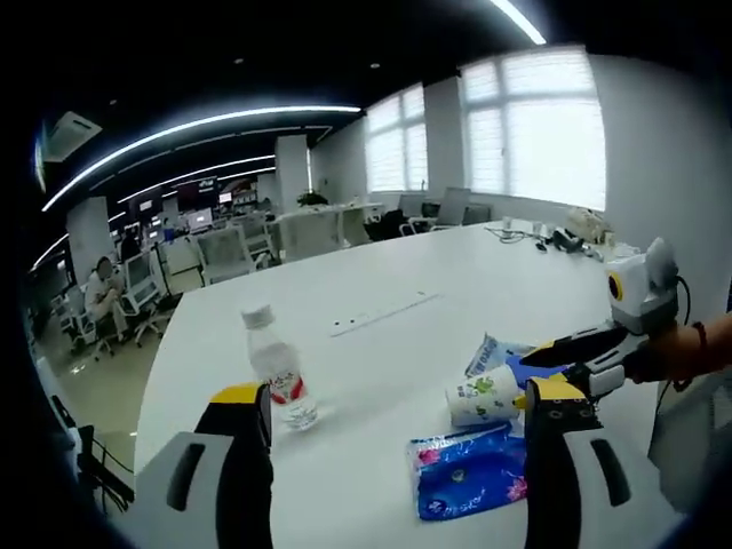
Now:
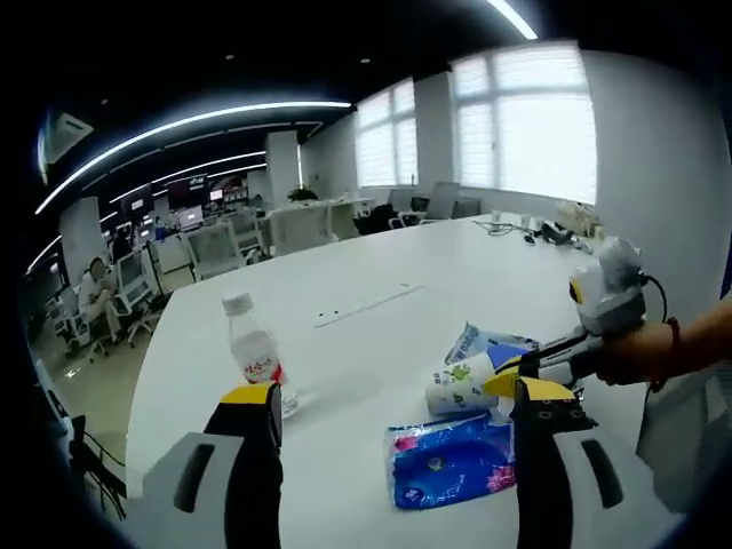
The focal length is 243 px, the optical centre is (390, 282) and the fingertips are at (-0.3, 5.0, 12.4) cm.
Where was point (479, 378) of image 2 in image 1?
[503, 390]
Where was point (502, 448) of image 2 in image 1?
[521, 458]
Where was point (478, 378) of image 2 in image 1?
[501, 390]
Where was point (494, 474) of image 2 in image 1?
[514, 484]
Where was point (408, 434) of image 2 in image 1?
[430, 446]
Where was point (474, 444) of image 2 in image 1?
[495, 455]
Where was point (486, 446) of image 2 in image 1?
[506, 457]
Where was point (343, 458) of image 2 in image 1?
[365, 470]
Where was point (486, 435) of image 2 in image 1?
[507, 446]
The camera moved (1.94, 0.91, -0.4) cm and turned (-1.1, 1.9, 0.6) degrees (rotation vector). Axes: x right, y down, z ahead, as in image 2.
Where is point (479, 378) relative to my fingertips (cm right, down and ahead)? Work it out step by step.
Same point in image 1: (503, 390)
Lens distortion: too large to triangulate
Estimated depth ≈ 24.3 cm
Right of the camera ≈ 9.9 cm
Down from the camera ≈ 10.7 cm
From the fingertips = (right, down, depth) - fingertips = (9.9, 10.7, 24.3) - (-0.3, 5.0, 12.4) = (10.2, 5.7, 11.9) cm
Between the fingers? no
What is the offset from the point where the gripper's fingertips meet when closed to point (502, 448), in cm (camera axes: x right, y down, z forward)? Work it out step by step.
Same point in image 1: (521, 458)
Lens distortion: too large to triangulate
Estimated depth ≈ 19.0 cm
Right of the camera ≈ 11.7 cm
Down from the camera ≈ 17.5 cm
From the fingertips = (right, down, depth) - fingertips = (11.7, 17.5, 19.0) - (-0.3, 5.0, 12.4) = (12.0, 12.5, 6.6) cm
Between the fingers? no
